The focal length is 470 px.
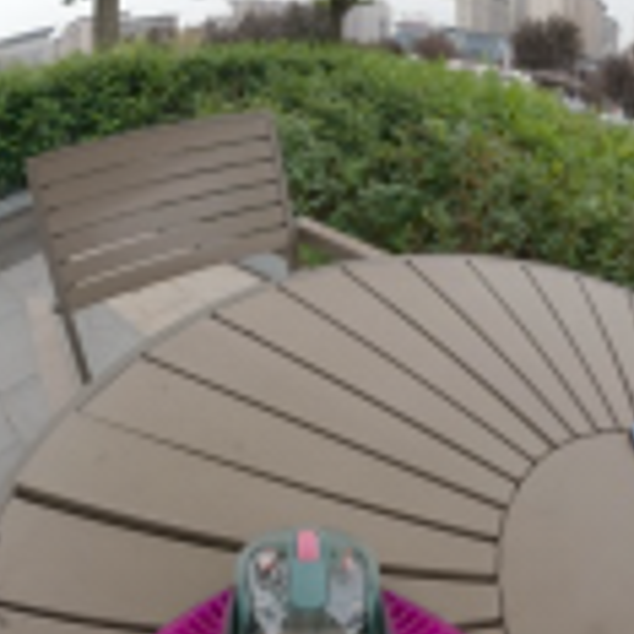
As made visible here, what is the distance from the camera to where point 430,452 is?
0.27 m

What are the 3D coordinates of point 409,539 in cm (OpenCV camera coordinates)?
(4.7, 10.9, 21.5)

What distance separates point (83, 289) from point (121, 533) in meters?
0.64

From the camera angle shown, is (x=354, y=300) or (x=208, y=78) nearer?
(x=354, y=300)

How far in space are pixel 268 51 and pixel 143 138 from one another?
307.8cm

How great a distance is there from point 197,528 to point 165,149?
2.470 ft

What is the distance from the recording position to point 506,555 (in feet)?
0.67

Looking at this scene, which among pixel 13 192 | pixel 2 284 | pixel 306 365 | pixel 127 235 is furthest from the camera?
pixel 13 192

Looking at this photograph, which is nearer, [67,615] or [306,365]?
[67,615]

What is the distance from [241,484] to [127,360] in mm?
152

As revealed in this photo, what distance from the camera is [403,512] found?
23.0 cm

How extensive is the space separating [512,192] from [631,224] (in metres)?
0.51

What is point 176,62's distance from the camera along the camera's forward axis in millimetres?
2960

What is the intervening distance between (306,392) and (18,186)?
3.04 metres

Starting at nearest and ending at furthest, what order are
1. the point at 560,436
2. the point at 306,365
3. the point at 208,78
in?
1. the point at 560,436
2. the point at 306,365
3. the point at 208,78

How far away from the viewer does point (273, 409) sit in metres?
0.30

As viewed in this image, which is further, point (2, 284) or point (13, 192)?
point (13, 192)

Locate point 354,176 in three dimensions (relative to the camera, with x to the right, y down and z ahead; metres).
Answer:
(0.182, -0.696, 2.248)

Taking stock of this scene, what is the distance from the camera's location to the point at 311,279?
0.46m

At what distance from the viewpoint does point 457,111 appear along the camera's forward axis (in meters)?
2.36

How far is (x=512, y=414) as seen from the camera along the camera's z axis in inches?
11.75

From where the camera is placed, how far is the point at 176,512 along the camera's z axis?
0.735 ft

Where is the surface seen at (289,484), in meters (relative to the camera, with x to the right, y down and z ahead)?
(-0.015, 0.090, 0.245)
